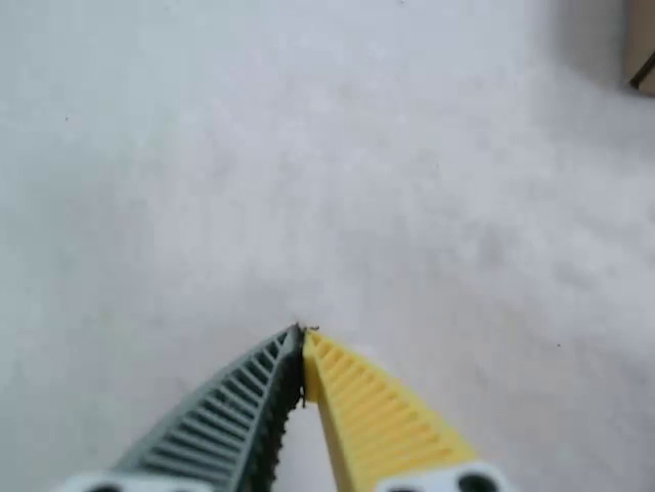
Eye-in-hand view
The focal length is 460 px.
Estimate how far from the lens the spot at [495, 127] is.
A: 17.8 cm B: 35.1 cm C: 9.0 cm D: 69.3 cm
A
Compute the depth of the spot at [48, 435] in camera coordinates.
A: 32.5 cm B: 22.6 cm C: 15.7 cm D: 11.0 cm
C
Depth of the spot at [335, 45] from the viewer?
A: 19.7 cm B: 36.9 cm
A
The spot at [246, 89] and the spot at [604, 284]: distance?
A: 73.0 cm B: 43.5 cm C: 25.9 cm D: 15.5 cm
D
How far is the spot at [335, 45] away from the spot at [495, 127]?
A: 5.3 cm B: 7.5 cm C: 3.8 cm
B
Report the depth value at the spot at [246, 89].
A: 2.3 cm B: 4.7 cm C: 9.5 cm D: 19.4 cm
D
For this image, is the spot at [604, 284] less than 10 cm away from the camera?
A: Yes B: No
B
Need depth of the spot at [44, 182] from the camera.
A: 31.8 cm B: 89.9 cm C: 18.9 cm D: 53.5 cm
C
